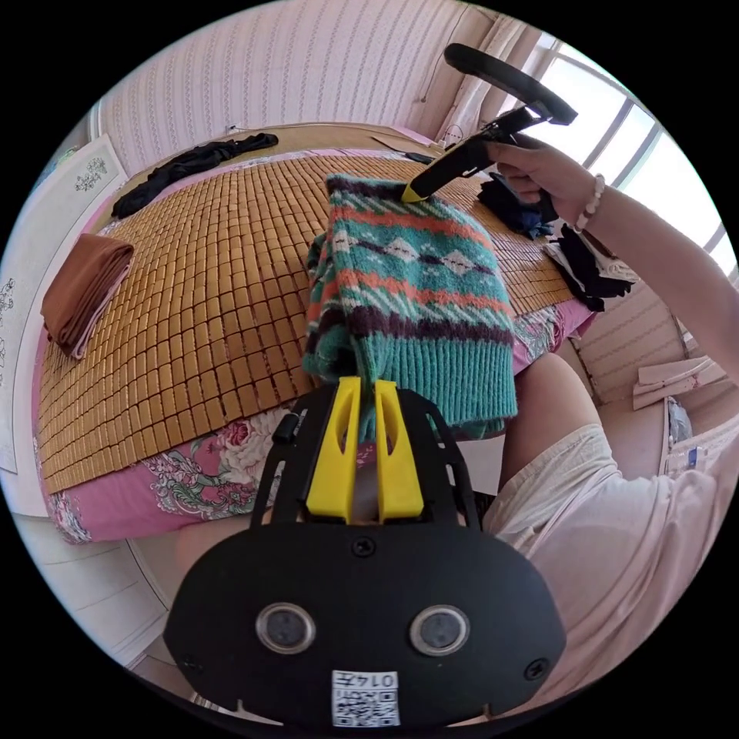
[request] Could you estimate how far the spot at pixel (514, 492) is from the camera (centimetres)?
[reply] Approx. 25.6 centimetres
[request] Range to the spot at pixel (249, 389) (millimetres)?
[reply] Approx. 252 millimetres
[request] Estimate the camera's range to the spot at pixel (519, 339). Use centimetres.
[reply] Approx. 38.9 centimetres
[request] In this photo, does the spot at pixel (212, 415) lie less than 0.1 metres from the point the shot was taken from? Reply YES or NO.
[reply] NO
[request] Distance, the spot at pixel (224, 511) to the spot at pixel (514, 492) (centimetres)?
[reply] Approx. 41.8 centimetres
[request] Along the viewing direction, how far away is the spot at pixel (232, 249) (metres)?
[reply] Approx. 0.323 metres
